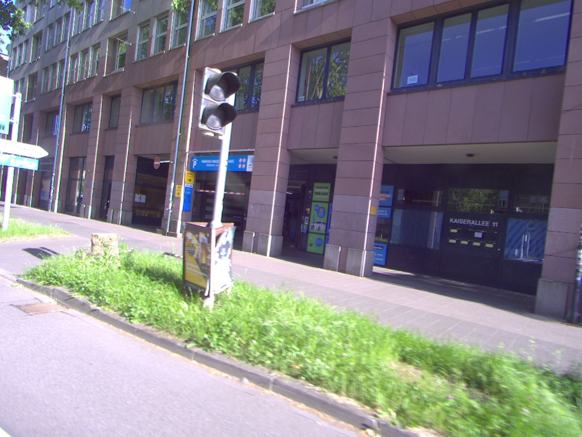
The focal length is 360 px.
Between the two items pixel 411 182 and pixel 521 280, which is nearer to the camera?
pixel 521 280

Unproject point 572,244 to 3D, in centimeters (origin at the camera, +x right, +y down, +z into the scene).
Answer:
(585, 53, 712)

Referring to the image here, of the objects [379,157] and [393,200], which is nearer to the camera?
[379,157]

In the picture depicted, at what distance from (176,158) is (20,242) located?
24.6ft

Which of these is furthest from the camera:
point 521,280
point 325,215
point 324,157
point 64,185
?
point 64,185

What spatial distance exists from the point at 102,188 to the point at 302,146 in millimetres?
15807

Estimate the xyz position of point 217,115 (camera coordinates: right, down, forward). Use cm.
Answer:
(-94, -127, 473)

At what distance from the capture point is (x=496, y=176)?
10.8 metres

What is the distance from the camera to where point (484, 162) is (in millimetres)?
10809

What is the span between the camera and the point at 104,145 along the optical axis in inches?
893

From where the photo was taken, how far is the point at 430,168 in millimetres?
12168

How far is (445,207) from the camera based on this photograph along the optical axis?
11.7 meters

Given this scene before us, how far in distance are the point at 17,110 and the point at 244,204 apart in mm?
26992

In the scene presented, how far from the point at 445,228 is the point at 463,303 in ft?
14.0

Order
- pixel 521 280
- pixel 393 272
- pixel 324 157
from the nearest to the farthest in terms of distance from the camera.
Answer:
pixel 521 280
pixel 393 272
pixel 324 157

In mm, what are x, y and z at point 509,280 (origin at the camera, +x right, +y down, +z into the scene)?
(6531, 1787, 10342)

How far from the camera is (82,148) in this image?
81.5 feet

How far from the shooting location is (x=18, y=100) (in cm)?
3381

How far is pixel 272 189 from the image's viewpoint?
42.0 ft

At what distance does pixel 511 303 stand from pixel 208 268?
7529mm

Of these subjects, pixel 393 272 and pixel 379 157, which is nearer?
pixel 379 157

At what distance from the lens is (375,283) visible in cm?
949

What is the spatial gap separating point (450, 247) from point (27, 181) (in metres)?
32.8
